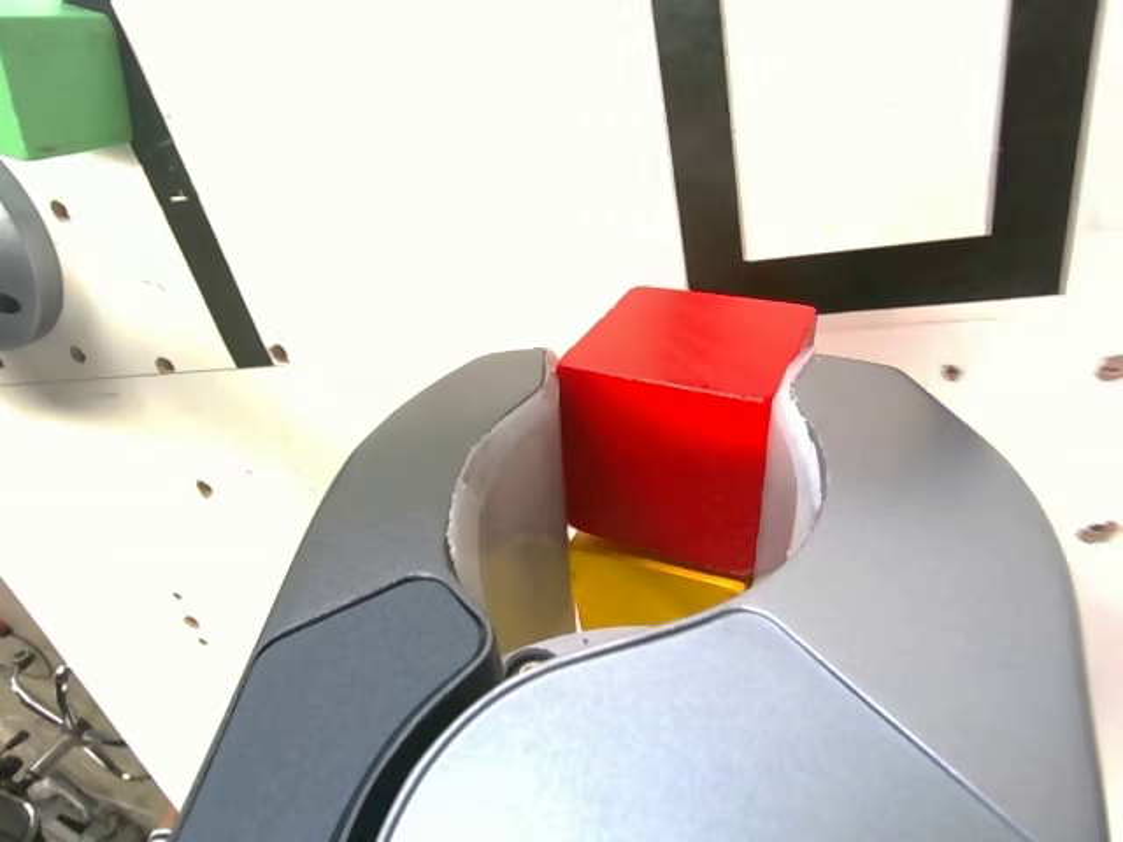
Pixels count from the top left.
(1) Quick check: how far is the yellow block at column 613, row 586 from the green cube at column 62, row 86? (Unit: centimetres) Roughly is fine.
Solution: 23cm.
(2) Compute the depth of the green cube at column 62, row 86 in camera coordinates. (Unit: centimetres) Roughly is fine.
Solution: 21cm.
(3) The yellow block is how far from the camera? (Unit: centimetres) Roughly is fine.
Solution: 13cm.
